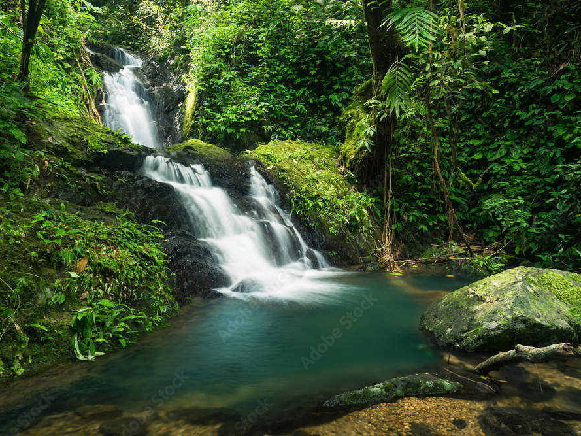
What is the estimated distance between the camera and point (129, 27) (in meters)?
16.4

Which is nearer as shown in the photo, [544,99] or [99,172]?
[99,172]

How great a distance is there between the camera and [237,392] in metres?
2.74

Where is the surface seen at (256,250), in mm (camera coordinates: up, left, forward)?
(-597, 622, 6346)

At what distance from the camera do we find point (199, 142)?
27.3 feet

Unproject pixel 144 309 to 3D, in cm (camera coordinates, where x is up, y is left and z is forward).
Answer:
(-103, 164, 391)

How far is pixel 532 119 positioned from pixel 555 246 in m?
2.47

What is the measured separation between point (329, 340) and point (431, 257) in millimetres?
4085

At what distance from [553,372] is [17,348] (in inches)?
174

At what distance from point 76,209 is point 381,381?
403cm

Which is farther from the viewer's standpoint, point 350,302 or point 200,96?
point 200,96

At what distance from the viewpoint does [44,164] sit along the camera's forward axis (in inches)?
195

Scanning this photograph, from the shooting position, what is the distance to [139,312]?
3790mm

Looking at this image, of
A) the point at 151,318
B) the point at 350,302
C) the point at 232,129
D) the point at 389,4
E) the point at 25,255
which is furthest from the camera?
the point at 232,129

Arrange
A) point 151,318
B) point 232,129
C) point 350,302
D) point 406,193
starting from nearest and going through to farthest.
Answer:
1. point 151,318
2. point 350,302
3. point 406,193
4. point 232,129

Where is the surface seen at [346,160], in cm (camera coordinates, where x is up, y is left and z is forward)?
(137, -134, 833)

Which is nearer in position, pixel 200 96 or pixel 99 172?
pixel 99 172

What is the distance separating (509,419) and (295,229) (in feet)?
17.0

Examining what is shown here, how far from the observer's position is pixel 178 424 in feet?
7.41

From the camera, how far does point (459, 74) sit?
6.04 meters

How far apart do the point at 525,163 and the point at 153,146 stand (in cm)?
961

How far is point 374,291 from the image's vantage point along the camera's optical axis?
552 cm

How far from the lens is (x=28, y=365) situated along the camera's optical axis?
2.82 m
